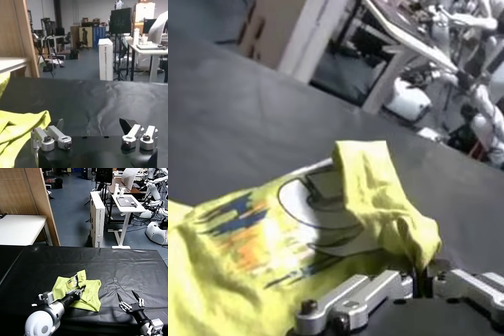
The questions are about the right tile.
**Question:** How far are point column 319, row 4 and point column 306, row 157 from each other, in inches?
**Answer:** 34.2 inches

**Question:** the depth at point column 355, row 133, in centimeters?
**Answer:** 51.5 centimeters

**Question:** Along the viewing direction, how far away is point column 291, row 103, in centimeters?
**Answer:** 47.7 centimeters

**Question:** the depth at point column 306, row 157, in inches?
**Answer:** 16.2 inches

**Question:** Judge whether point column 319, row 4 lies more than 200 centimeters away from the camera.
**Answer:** no

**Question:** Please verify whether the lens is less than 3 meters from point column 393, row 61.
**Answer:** yes

